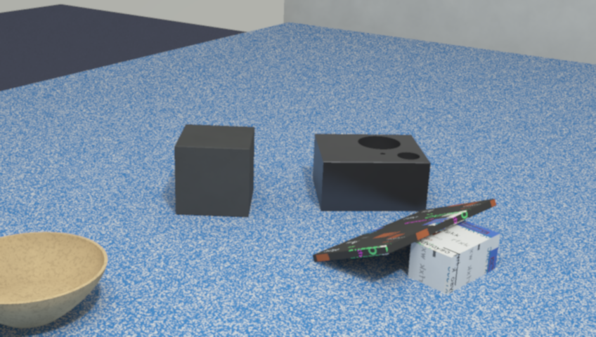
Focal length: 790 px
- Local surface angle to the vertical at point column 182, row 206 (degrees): 0
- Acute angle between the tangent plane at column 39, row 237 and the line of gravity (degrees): 20
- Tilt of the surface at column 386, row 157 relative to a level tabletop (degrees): 1
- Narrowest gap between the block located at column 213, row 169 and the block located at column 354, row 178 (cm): 5.5
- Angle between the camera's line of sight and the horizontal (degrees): 20
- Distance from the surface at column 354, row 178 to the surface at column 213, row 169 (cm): 11.7
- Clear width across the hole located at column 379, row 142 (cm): 3.8
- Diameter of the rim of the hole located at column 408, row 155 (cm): 1.9
